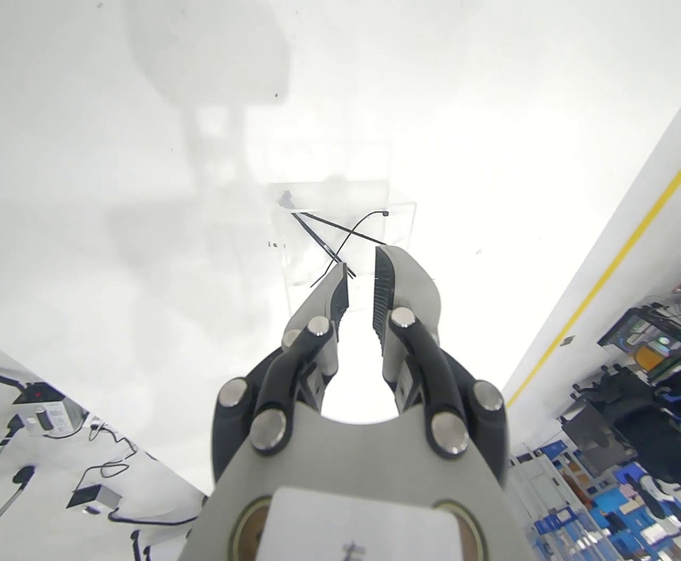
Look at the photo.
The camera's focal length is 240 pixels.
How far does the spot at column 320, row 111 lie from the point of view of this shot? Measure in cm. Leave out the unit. 14.7
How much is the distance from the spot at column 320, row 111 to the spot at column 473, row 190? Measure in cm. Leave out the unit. 14.4
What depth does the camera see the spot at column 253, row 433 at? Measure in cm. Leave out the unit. 5.5
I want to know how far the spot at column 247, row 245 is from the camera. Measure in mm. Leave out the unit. 180
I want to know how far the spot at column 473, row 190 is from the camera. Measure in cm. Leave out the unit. 21.1
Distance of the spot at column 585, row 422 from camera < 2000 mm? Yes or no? no
